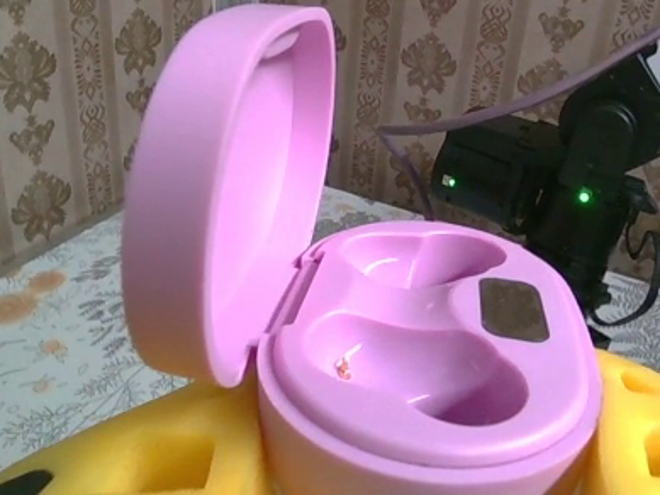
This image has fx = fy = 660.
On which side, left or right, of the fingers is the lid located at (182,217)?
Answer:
Left
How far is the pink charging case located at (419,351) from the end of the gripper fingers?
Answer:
1.6cm
